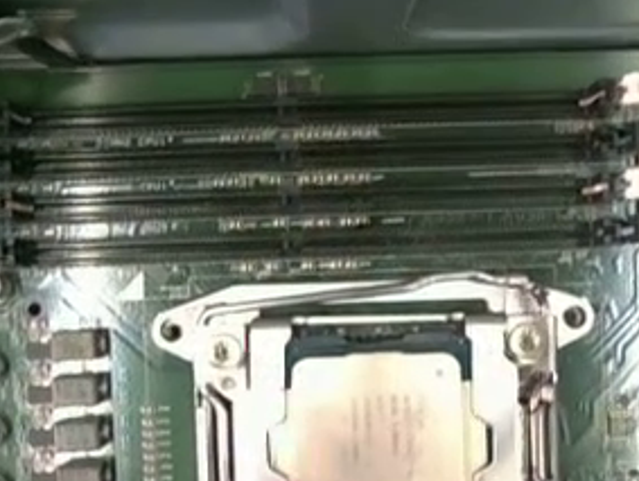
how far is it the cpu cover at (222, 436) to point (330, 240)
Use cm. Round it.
Estimated: 5 cm.
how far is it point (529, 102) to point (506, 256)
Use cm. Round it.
Estimated: 4 cm.
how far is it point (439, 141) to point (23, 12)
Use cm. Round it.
Estimated: 9 cm.
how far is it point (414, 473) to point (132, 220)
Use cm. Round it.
Estimated: 9 cm.
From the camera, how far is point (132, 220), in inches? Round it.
I'd say 8 in.
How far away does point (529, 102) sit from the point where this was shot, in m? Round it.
Maybe 0.21 m.
